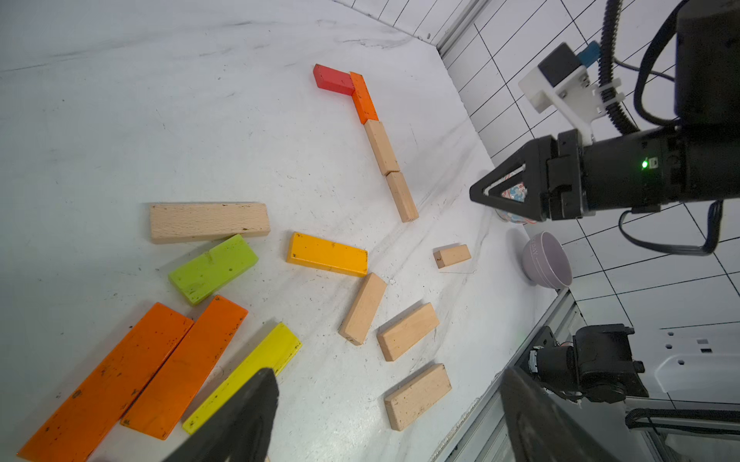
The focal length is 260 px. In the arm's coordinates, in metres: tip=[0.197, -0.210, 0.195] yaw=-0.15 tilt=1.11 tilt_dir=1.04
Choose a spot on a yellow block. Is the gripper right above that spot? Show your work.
Yellow block: at (314, 252)
Where the gripper would land: (258, 384)
Gap right in the picture ≈ 0.027 m
Gap up in the picture ≈ 0.115 m
Picture right, in the arm's axes = (cos(yaw), sin(yaw)) = (cos(-0.15), sin(-0.15)) = (0.989, -0.149)
Picture up, in the arm's axes = (-sin(yaw), cos(yaw)) = (0.149, 0.989)
Move = gap right · picture right + gap up · picture up = 0.027 · (0.989, -0.149) + 0.115 · (0.149, 0.989) = (0.044, 0.110) m
Target = tip + move = (0.197, -0.210) + (0.044, 0.110) = (0.241, -0.100) m
Length of the move = √(0.044² + 0.110²) = 0.118 m
Lined up (within 0.02 m)? 0.118 ≥ 0.02, so no
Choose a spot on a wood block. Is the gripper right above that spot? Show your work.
Wood block: at (73, 432)
Where the gripper would land: (258, 384)
Gap right in the picture ≈ -0.099 m
Gap up in the picture ≈ -0.023 m
Picture right, in the arm's axes = (cos(yaw), sin(yaw)) = (cos(-0.15), sin(-0.15)) = (0.989, -0.149)
Picture up, in the arm's axes = (-sin(yaw), cos(yaw)) = (0.149, 0.989)
Move = gap right · picture right + gap up · picture up = -0.099 · (0.989, -0.149) + (-0.023) · (0.149, 0.989) = (-0.101, -0.008) m
Target = tip + move = (0.197, -0.210) + (-0.101, -0.008) = (0.096, -0.218) m
Length of the move = √((-0.101)² + (-0.008)²) = 0.101 m
Lined up (within 0.02 m)? 0.101 ≥ 0.02, so no
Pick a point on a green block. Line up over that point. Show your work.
Green block: at (212, 270)
Where the gripper would land: (258, 384)
Gap right in the picture ≈ -0.058 m
Gap up in the picture ≈ 0.077 m
Picture right, in the arm's axes = (cos(yaw), sin(yaw)) = (cos(-0.15), sin(-0.15)) = (0.989, -0.149)
Picture up, in the arm's axes = (-sin(yaw), cos(yaw)) = (0.149, 0.989)
Move = gap right · picture right + gap up · picture up = -0.058 · (0.989, -0.149) + 0.077 · (0.149, 0.989) = (-0.046, 0.085) m
Target = tip + move = (0.197, -0.210) + (-0.046, 0.085) = (0.151, -0.125) m
Length of the move = √((-0.046)² + 0.085²) = 0.097 m
Lined up to begin with (within 0.02 m)? 0.097 ≥ 0.02, so no
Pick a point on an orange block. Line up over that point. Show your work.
Orange block: at (360, 97)
Where the gripper would land: (258, 384)
Gap right in the picture ≈ 0.066 m
Gap up in the picture ≈ 0.383 m
Picture right, in the arm's axes = (cos(yaw), sin(yaw)) = (cos(-0.15), sin(-0.15)) = (0.989, -0.149)
Picture up, in the arm's axes = (-sin(yaw), cos(yaw)) = (0.149, 0.989)
Move = gap right · picture right + gap up · picture up = 0.066 · (0.989, -0.149) + 0.383 · (0.149, 0.989) = (0.122, 0.369) m
Target = tip + move = (0.197, -0.210) + (0.122, 0.369) = (0.319, 0.159) m
Length of the move = √(0.122² + 0.369²) = 0.389 m
Lined up to begin with (within 0.02 m)? 0.389 ≥ 0.02, so no
